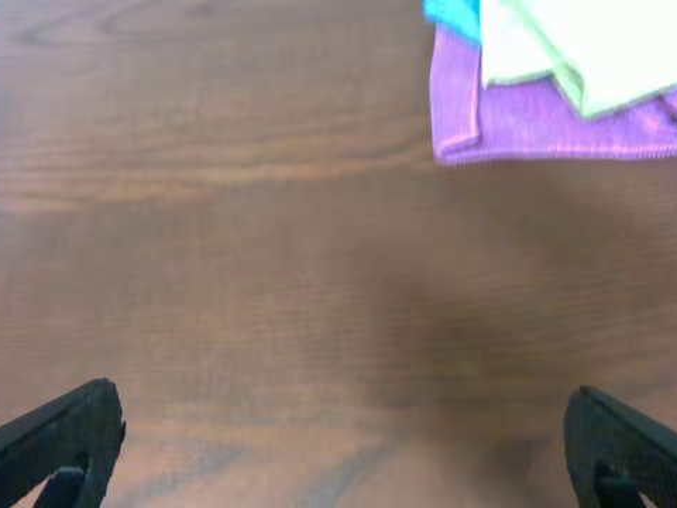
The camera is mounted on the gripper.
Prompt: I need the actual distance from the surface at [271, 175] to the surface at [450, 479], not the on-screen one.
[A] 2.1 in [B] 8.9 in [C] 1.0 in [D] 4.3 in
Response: B

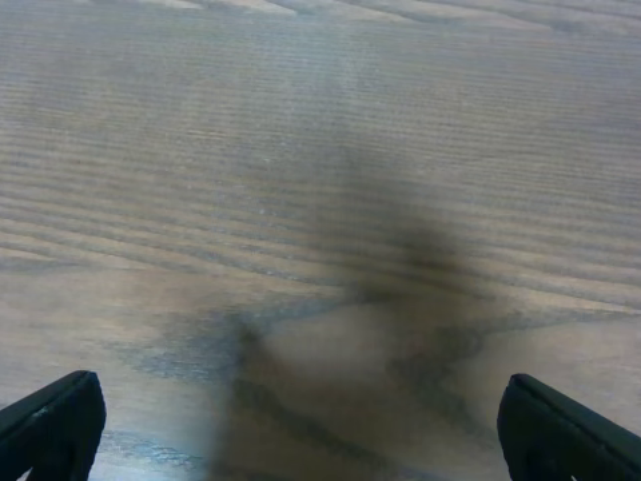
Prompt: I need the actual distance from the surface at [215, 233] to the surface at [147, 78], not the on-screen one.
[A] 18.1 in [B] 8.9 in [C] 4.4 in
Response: C

